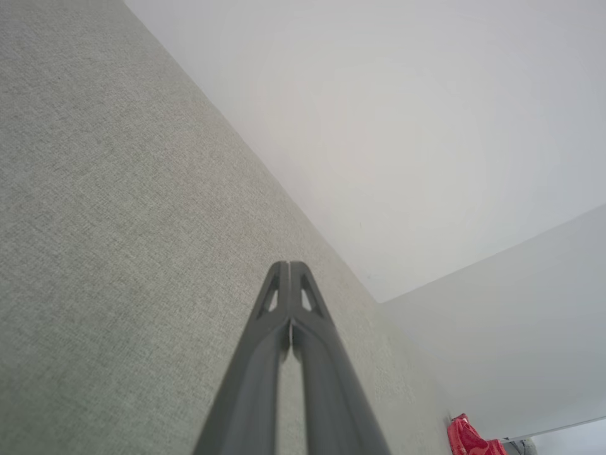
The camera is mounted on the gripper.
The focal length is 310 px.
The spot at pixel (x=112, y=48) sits 30.1 centimetres from the camera.
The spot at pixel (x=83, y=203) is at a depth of 18.4 centimetres.
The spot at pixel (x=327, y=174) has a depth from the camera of 68.4 centimetres.
